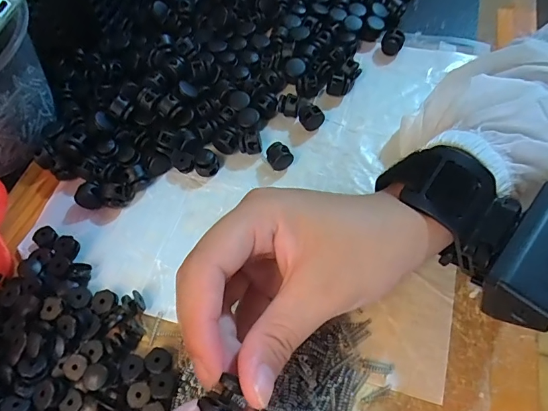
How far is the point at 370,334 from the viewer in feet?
0.760

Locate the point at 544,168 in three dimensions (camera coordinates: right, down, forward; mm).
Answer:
(143, -20, 217)

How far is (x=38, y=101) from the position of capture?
29.2 cm

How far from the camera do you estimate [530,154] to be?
0.213 meters

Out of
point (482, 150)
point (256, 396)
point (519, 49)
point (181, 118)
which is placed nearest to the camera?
point (256, 396)

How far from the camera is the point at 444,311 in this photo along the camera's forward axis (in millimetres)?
236

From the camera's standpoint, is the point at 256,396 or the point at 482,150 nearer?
the point at 256,396

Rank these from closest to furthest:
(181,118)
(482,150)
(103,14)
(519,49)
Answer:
(482,150) < (519,49) < (181,118) < (103,14)

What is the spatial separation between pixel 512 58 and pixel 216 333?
237 mm

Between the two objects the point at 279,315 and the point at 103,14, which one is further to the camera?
the point at 103,14

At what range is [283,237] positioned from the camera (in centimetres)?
17.3

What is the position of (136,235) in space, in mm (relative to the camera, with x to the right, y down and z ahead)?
(-91, 20, 268)

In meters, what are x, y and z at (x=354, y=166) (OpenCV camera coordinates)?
(0.056, -0.028, 0.285)

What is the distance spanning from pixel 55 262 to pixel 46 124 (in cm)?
11.6

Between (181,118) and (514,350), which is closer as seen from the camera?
(514,350)

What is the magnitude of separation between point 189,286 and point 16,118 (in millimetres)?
205

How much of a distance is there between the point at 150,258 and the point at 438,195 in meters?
0.175

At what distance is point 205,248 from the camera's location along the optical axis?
0.158 meters

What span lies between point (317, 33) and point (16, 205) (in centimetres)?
26.1

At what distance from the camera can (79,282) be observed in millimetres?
248

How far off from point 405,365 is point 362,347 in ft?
0.081

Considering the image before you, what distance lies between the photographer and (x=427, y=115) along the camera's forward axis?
0.267 metres

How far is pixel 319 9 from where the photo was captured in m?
0.337
